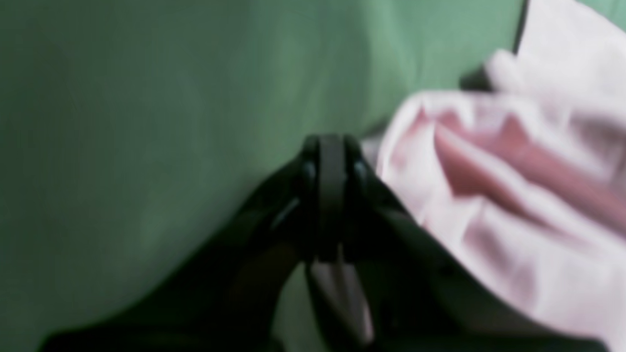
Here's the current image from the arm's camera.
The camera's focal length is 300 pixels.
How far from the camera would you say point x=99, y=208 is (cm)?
13.0
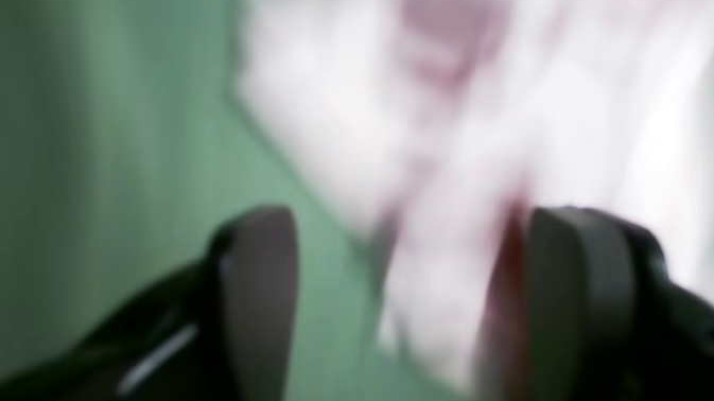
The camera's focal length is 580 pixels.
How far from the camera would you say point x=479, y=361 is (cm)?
21.0
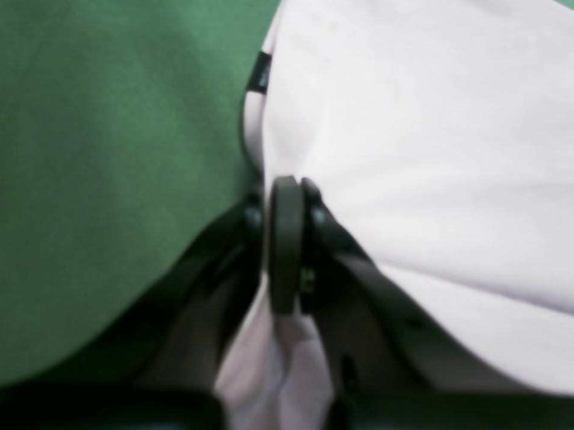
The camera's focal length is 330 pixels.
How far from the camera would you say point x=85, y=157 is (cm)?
12.5
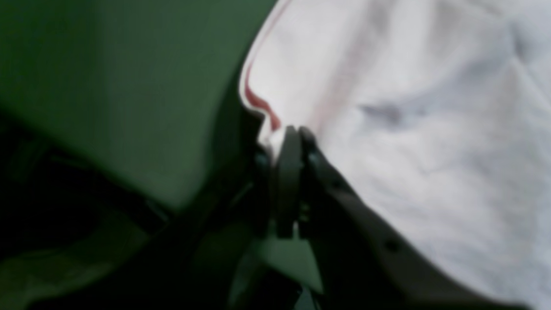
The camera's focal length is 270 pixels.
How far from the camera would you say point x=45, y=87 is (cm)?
11.1
